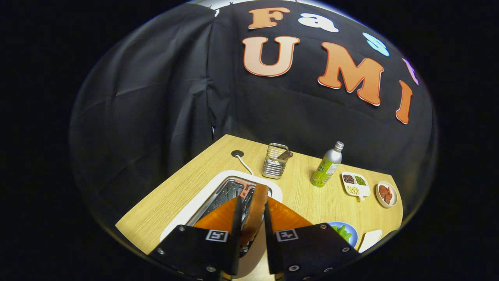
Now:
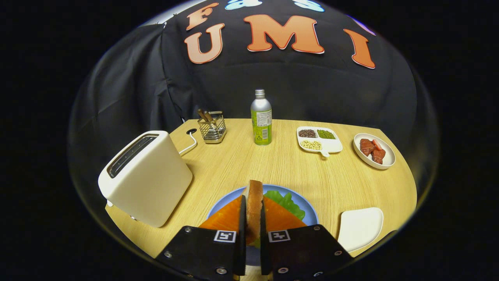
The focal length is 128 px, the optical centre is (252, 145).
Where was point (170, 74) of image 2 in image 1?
[212, 73]
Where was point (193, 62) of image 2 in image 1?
[247, 70]
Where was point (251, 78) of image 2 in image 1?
[308, 111]
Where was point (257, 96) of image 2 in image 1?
[337, 147]
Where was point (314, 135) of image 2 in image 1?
[353, 181]
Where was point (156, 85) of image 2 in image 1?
[193, 82]
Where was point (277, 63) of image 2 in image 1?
[338, 105]
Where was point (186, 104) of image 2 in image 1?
[222, 113]
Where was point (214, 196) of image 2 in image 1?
hidden
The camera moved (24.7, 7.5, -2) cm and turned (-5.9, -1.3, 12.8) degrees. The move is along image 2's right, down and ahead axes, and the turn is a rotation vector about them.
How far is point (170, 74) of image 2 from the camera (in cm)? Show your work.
Match in image 1: (212, 73)
Lens distortion: too large to triangulate
Depth ≈ 61.8 cm
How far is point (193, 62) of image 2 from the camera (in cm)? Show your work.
Match in image 1: (247, 70)
Lens distortion: too large to triangulate
Depth ≈ 57.5 cm
